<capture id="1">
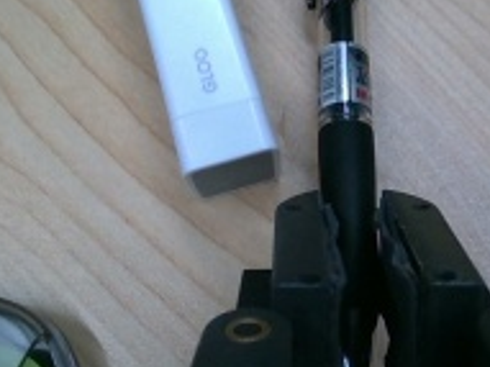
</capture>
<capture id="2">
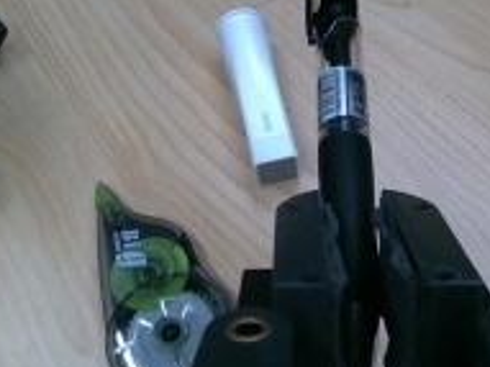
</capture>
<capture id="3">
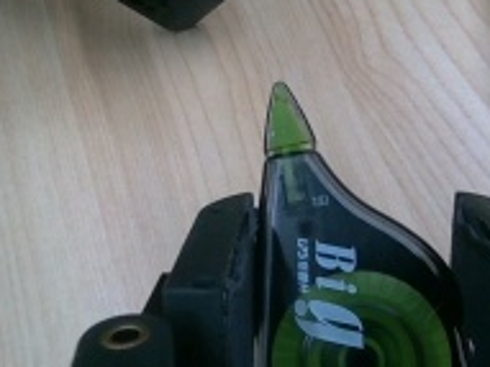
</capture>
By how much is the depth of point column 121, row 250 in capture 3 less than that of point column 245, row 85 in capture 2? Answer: 80 mm
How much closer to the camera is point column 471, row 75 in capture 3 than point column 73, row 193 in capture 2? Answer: 75 mm
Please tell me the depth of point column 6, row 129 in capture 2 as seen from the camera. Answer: 289 mm
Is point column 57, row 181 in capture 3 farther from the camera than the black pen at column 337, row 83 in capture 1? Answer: yes
